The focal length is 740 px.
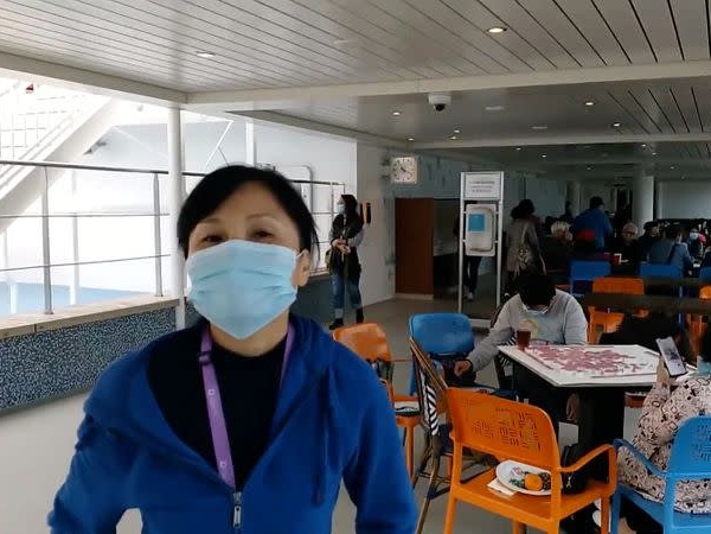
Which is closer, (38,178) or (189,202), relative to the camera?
(189,202)

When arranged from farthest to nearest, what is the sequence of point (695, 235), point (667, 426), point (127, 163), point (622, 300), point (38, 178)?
point (127, 163) → point (695, 235) → point (38, 178) → point (622, 300) → point (667, 426)

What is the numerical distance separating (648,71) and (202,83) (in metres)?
3.67

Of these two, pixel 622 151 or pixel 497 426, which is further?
pixel 622 151

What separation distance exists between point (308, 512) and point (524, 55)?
458cm

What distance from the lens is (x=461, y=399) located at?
8.87 ft

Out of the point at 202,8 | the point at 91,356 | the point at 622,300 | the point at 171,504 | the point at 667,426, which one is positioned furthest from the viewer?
the point at 91,356

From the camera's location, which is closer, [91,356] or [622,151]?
[91,356]

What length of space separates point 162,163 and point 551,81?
1029 centimetres

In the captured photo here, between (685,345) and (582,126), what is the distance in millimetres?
6078

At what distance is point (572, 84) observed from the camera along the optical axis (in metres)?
5.75

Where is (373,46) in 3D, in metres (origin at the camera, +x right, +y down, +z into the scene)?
(0.12, -1.46, 4.93)

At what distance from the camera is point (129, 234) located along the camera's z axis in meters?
13.8

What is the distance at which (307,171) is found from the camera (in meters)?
10.8

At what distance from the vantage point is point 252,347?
4.21 feet

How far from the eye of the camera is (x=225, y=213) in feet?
4.19

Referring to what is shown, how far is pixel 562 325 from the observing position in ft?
13.8

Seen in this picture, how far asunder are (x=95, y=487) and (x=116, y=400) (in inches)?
5.7

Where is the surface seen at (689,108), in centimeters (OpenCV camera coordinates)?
(354, -168, 772)

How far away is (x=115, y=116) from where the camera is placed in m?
9.16

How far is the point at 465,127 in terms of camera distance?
9.64 m

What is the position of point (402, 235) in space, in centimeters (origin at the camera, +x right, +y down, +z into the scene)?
(74, -49, 1164)

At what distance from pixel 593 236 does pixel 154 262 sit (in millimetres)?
5678
